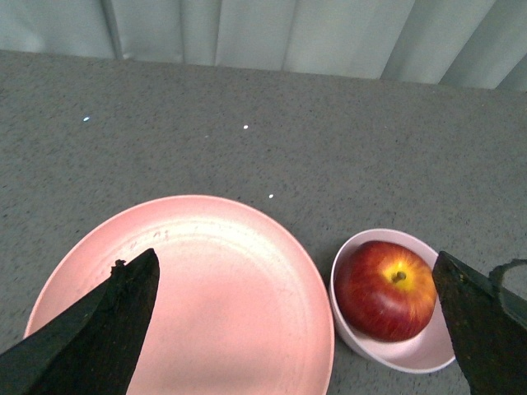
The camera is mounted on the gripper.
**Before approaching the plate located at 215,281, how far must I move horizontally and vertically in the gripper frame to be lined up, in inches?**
2.1 in to the left, 5.5 in down

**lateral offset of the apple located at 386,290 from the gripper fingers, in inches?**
3.2 in to the right

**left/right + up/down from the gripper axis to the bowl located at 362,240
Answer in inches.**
3.2 in to the right, 4.5 in down

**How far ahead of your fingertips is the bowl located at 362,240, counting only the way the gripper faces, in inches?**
6.5 in

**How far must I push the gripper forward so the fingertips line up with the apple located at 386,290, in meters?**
0.100 m

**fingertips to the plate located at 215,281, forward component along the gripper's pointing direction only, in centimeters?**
13.9 cm

